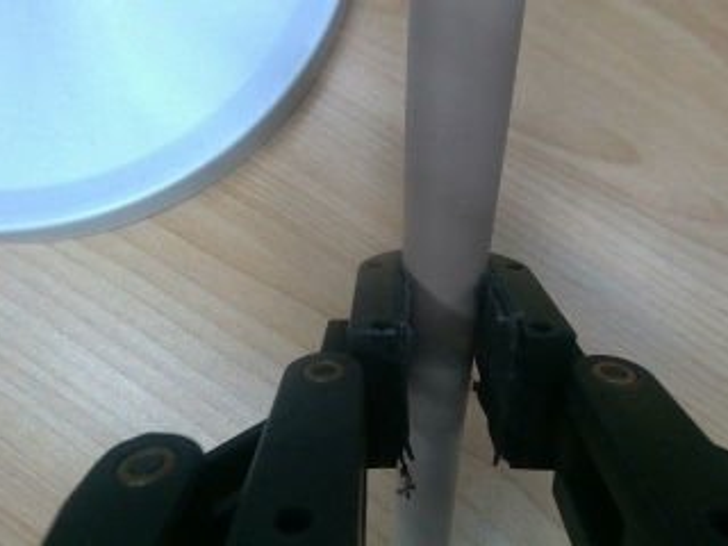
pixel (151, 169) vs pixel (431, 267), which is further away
Pixel (151, 169)
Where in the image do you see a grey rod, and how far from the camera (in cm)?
(458, 171), 8 cm
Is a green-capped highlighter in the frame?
No
